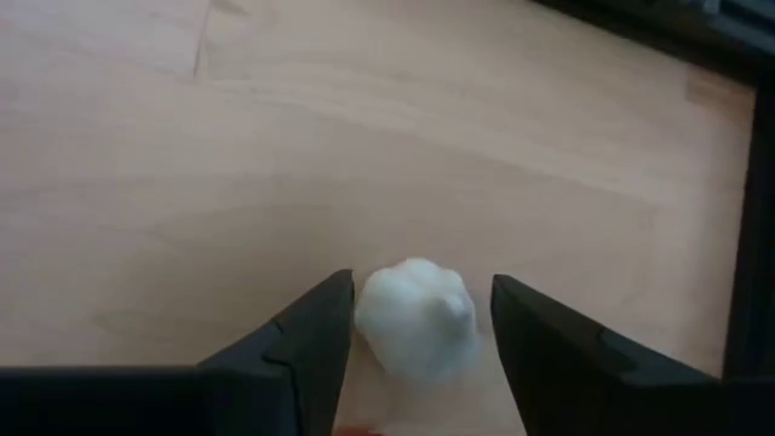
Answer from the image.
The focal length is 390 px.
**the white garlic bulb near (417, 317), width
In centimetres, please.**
3.7

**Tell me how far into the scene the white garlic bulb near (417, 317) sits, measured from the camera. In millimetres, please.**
120

